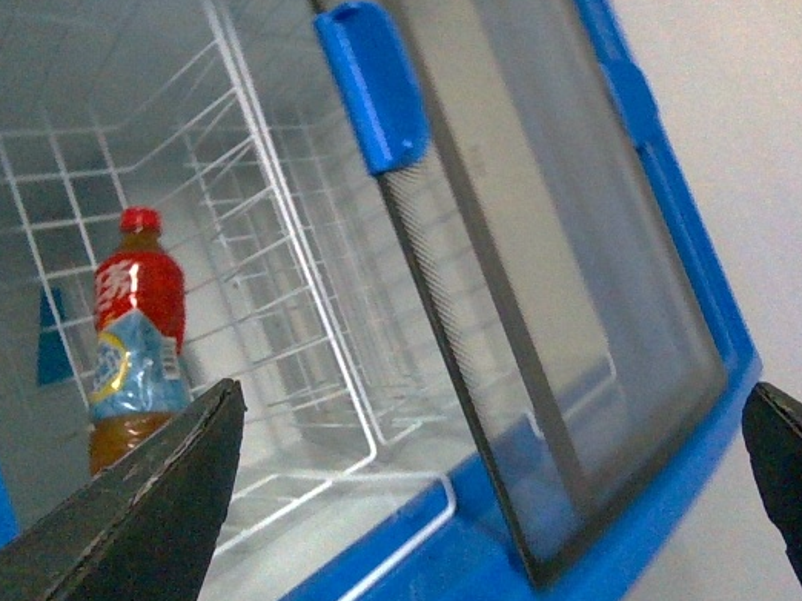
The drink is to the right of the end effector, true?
no
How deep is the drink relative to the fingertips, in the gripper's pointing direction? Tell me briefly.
246 millimeters forward.
